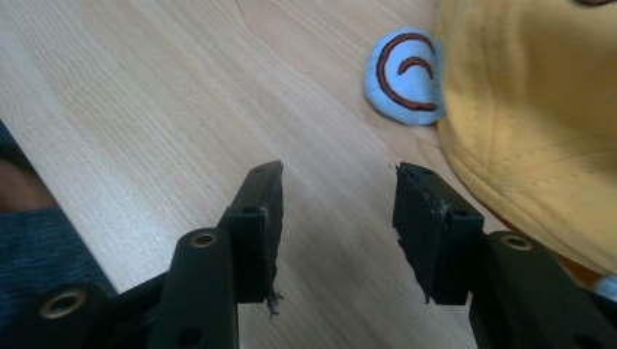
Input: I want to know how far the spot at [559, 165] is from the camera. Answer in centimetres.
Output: It's roughly 13 cm from the lens.
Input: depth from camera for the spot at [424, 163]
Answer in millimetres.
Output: The spot at [424, 163] sits about 137 mm away.
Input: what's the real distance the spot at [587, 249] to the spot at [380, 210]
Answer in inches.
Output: Around 3 in, point to point.
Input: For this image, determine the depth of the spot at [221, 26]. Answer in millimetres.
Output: The depth is 165 mm.
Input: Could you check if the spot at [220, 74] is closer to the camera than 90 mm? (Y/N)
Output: N
